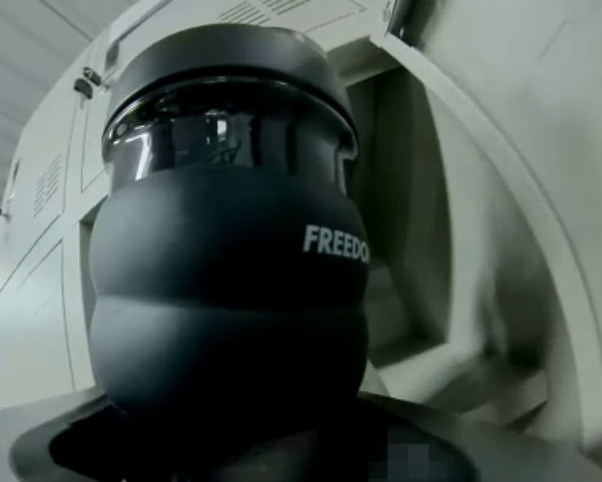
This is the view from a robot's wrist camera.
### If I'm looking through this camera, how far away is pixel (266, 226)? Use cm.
6.3 centimetres

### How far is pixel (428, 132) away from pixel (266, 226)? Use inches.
6.8 inches

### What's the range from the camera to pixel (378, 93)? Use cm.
21.0 centimetres

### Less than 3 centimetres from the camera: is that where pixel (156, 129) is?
no

